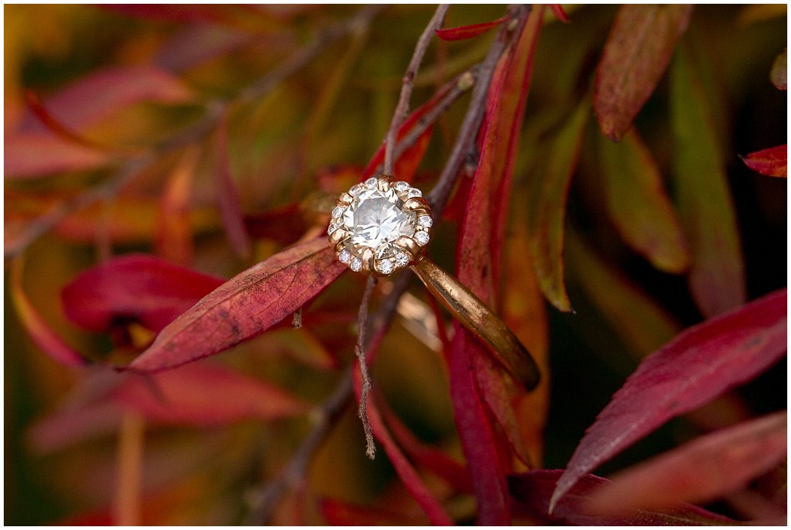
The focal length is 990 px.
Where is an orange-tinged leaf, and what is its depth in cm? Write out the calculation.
Pixel: (704, 193)
Opposite edges: (680, 48), (720, 311)
Apparent span = √((720 − 680)² + (311 − 48)²) = 266 px
Actual span ≈ 3.2 cm
Depth = focal length × actual span / apparent span = 990 × 3.2 / 266 = 11.9 cm
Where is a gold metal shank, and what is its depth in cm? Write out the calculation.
Pixel: (479, 323)
Opposite edges: (419, 261), (538, 383)
Apparent span = √((538 − 419)² + (383 − 261)²) = 170 px
Actual span ≈ 1.5 cm
Depth = focal length × actual span / apparent span = 990 × 1.5 / 170 = 8.7 cm
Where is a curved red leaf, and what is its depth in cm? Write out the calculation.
Pixel: (577, 496)
Opposite edges: (511, 491), (735, 523)
Apparent span = √((735 − 511)² + (523 − 491)²) = 226 px
Actual span ≈ 2.2 cm
Depth = focal length × actual span / apparent span = 990 × 2.2 / 226 = 9.6 cm
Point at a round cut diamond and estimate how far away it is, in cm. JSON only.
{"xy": [377, 218], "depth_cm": 9.3}
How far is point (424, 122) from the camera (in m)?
0.10
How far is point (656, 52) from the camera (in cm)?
10.5
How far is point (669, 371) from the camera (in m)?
0.09
